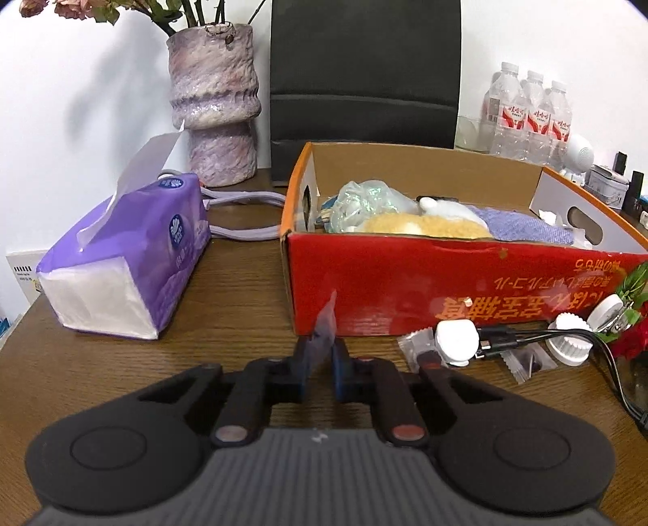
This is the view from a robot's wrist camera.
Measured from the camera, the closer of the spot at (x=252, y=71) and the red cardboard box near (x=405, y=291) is the red cardboard box near (x=405, y=291).
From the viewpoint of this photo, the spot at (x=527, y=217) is 239 mm away.
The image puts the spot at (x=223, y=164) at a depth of 404 mm.
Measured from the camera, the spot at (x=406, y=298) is 160 mm away.
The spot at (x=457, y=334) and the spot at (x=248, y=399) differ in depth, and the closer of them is the spot at (x=248, y=399).
